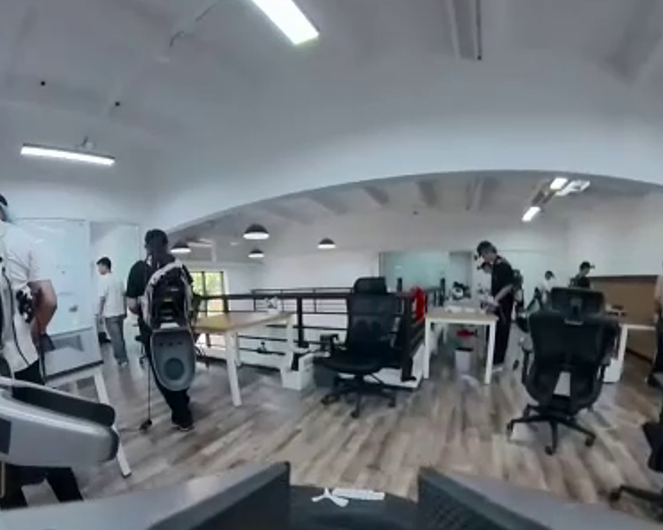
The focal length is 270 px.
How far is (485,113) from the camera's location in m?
2.396

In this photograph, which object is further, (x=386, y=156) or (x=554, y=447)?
(x=386, y=156)

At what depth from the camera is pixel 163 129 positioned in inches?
154.68

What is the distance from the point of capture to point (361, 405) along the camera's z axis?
2174 millimetres

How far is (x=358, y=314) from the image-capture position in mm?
2577

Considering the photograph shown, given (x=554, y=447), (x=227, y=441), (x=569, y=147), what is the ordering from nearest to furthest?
(x=554, y=447) → (x=227, y=441) → (x=569, y=147)

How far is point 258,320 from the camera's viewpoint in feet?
8.498

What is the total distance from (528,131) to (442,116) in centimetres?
84.6

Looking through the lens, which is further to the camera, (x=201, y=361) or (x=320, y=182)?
(x=201, y=361)

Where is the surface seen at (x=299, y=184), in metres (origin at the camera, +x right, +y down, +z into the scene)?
(-0.374, -0.937, 3.199)

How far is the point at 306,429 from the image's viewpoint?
5.967ft

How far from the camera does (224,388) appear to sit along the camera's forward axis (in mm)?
2689

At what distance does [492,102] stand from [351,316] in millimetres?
2607

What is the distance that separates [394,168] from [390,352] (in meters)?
1.839

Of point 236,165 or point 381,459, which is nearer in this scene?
point 381,459

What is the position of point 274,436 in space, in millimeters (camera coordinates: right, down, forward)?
(-459, 1255, 1727)

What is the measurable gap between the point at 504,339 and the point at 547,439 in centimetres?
175.6

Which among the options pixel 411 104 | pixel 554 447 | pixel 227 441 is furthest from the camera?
pixel 411 104

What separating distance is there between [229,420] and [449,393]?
2.122 m

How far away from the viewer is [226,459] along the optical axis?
143.4cm

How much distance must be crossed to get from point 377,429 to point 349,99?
340.2 cm

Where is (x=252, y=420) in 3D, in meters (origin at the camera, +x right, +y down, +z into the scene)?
(-0.693, 1.266, 1.970)

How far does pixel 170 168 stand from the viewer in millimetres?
4308
